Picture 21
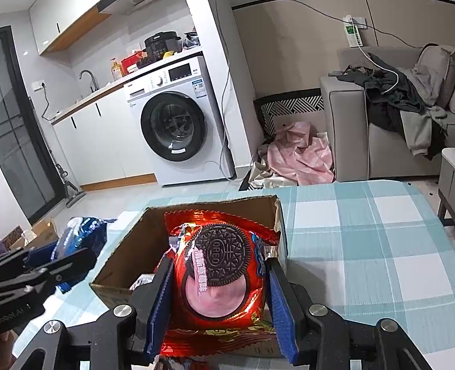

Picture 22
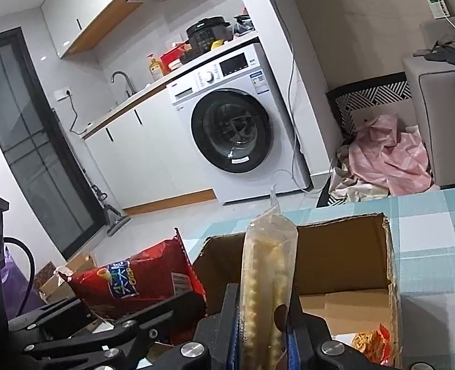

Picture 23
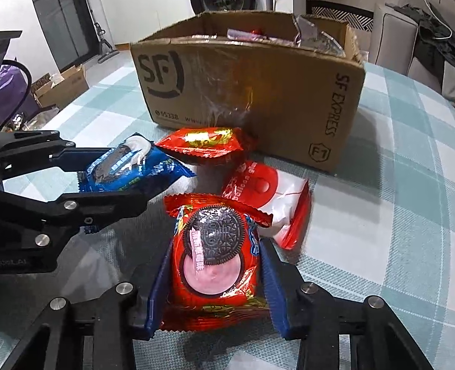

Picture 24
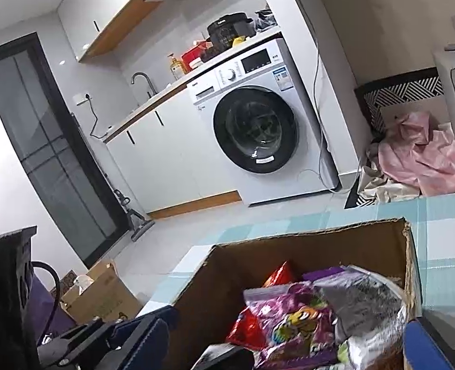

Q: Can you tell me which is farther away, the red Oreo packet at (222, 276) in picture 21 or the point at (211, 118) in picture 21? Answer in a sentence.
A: The point at (211, 118) in picture 21 sits farther back.
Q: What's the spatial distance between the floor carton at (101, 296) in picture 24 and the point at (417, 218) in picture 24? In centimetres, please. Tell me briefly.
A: Approximately 152 centimeters.
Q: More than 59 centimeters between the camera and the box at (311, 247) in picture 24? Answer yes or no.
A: No.
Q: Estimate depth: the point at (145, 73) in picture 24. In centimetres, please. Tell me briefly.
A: 318 centimeters.
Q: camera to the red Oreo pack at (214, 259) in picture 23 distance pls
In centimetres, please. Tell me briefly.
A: Looks like 10 centimeters.
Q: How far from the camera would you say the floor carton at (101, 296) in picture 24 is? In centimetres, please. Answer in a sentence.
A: I'd estimate 143 centimeters.
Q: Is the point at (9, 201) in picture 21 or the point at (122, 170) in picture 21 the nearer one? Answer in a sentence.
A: It looks like the point at (9, 201) in picture 21 is nearer.
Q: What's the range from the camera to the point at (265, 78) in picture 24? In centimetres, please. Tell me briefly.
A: 161 centimeters or so.
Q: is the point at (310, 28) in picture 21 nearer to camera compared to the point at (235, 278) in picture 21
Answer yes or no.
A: No.
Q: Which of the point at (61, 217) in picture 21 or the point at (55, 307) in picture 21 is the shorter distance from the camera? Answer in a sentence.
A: It looks like the point at (55, 307) in picture 21 is nearer.
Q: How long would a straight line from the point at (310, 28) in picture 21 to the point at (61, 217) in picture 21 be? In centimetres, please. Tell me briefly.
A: Close to 333 centimeters.
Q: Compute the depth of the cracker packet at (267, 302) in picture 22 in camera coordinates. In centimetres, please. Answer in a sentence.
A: It's 9 centimeters away.
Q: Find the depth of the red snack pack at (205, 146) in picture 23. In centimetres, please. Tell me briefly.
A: About 15 centimeters from the camera.
